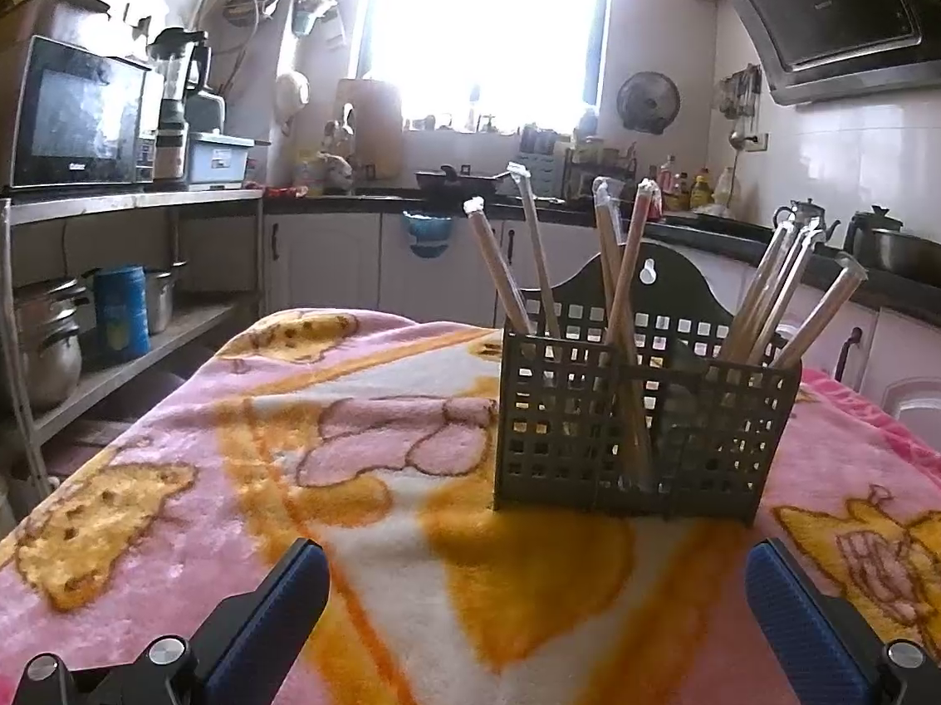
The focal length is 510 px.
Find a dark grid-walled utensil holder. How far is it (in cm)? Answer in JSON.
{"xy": [717, 418], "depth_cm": 28.8}
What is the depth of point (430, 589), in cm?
23.5
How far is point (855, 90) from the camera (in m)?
1.08
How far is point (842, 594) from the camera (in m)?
0.25
